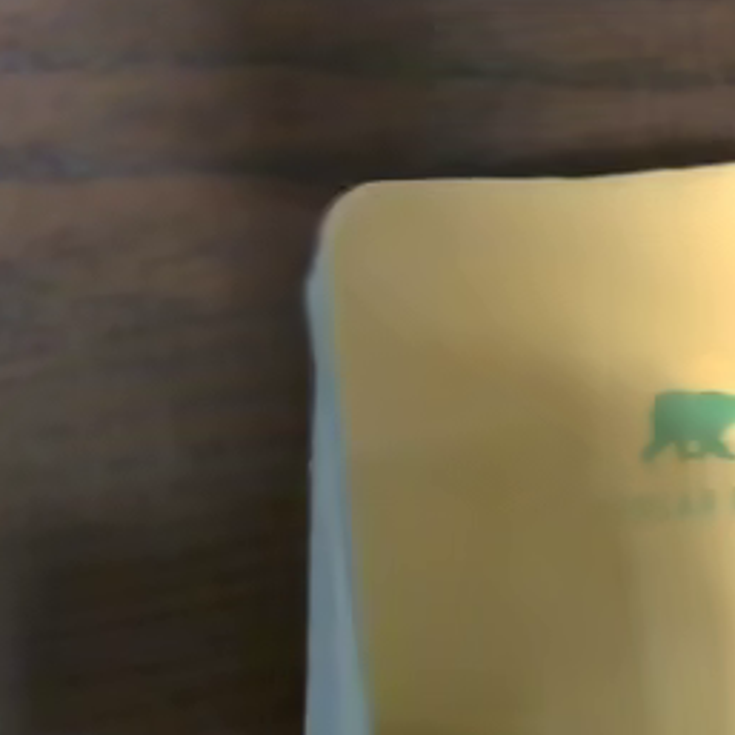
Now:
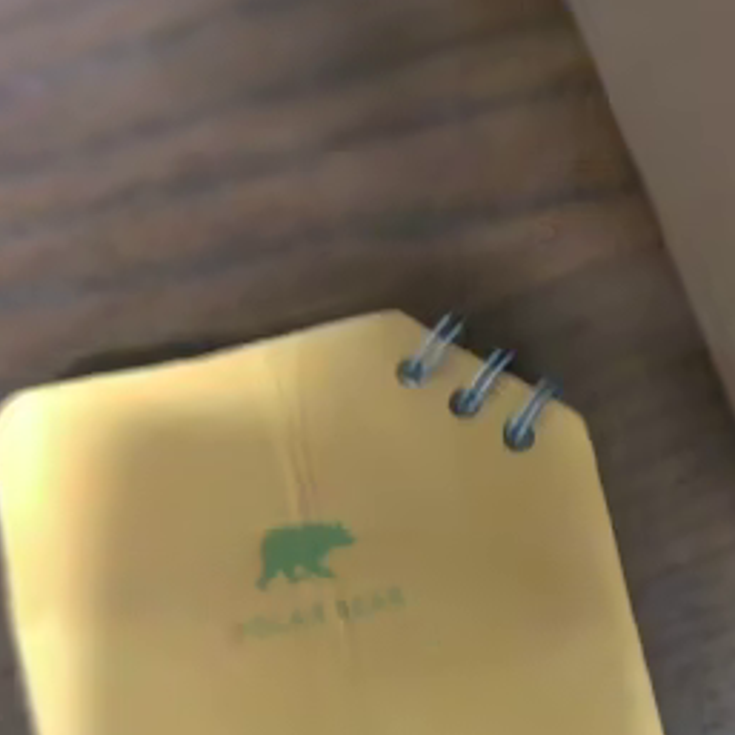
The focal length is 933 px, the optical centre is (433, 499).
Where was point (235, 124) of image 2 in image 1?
out of view
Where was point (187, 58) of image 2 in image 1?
out of view
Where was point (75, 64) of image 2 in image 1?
out of view
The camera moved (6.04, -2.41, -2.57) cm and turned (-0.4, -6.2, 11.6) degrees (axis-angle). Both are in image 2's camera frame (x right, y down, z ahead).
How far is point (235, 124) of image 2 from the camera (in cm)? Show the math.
Same point in image 1: out of view, so can't triangulate
Estimated depth: about 15.0 cm
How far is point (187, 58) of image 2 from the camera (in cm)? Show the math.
Same point in image 1: out of view, so can't triangulate
Estimated depth: about 15.2 cm
